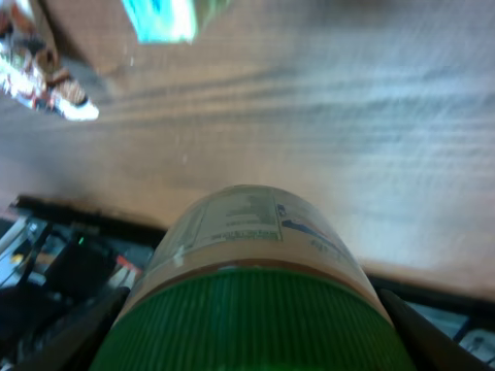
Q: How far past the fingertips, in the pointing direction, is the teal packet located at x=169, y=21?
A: It's 2.0 inches.
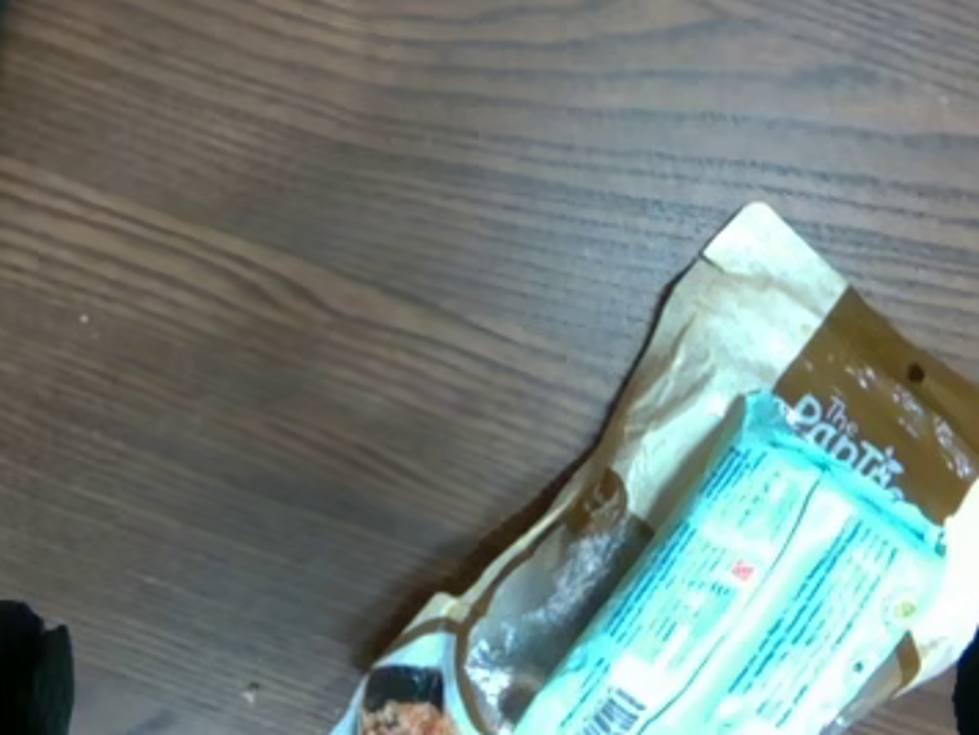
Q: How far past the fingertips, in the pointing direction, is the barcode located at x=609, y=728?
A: It's 4.3 inches.
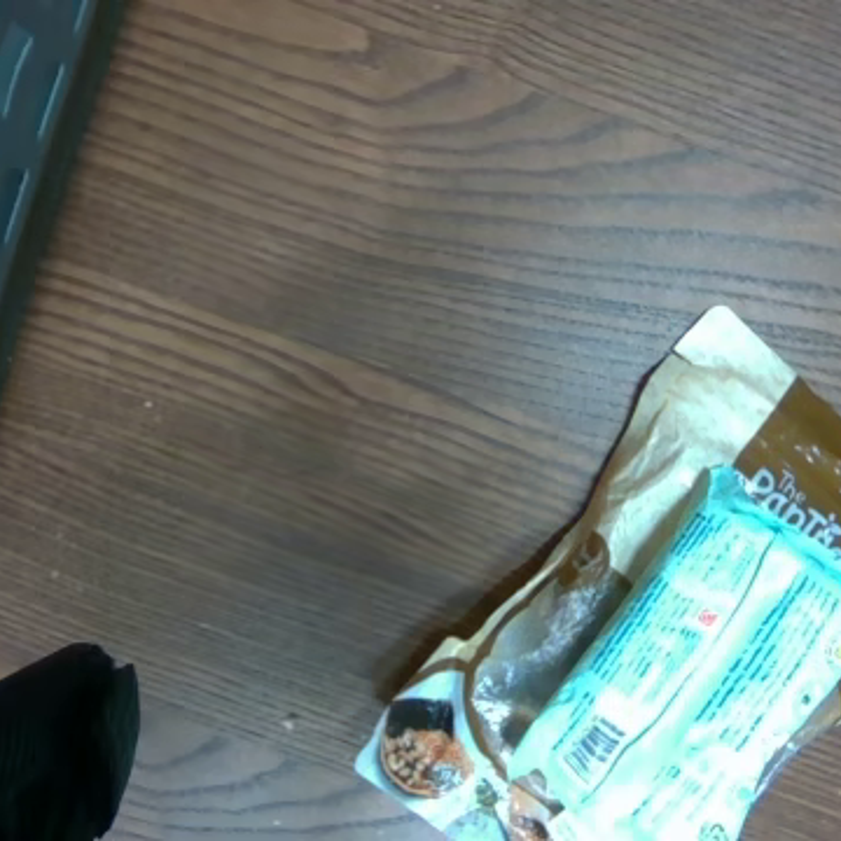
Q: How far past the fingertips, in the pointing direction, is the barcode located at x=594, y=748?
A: It's 4.3 inches.
